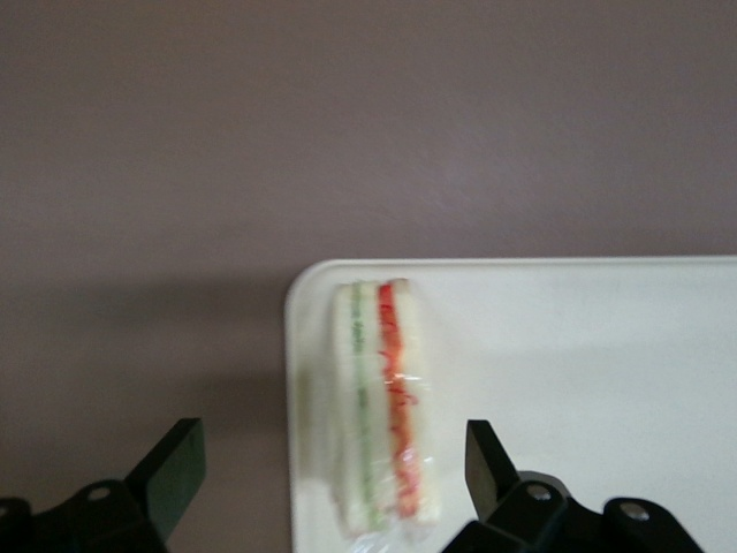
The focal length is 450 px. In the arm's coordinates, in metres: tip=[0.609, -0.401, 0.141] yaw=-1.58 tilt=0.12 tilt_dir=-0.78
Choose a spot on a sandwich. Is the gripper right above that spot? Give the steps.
Sandwich: at (384, 408)
Going straight down, the gripper lands at: (336, 367)
Gap right in the picture ≈ 0.024 m
Gap up in the picture ≈ -0.017 m
Picture right, in the arm's axes = (cos(yaw), sin(yaw)) = (cos(-1.58), sin(-1.58)) = (-0.009, -1.000)
Picture up, in the arm's axes = (-sin(yaw), cos(yaw)) = (1.000, -0.009)
Move = gap right × picture right + gap up × picture up = 0.024 × (-0.009, -1.000) + (-0.017) × (1.000, -0.009) = (-0.017, -0.024) m
Target = tip + move = (0.609, -0.401) + (-0.017, -0.024) = (0.592, -0.425) m
Distance to move = √((-0.017)² + (-0.024)²) = 0.029 m
Lined up (within 0.02 m)? 0.029 ≥ 0.02, so no
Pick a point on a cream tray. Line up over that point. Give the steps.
Cream tray: at (577, 368)
Going straight down, the gripper lands at: (336, 367)
Gap right in the picture ≈ 0.170 m
Gap up in the picture ≈ -0.022 m
Picture right, in the arm's axes = (cos(yaw), sin(yaw)) = (cos(-1.58), sin(-1.58)) = (-0.009, -1.000)
Picture up, in the arm's axes = (-sin(yaw), cos(yaw)) = (1.000, -0.009)
Move = gap right × picture right + gap up × picture up = 0.170 × (-0.009, -1.000) + (-0.022) × (1.000, -0.009) = (-0.024, -0.170) m
Target = tip + move = (0.609, -0.401) + (-0.024, -0.170) = (0.585, -0.571) m
Distance to move = √((-0.024)² + (-0.170)²) = 0.172 m
Lined up already (within 0.02 m)? 0.172 ≥ 0.02, so no
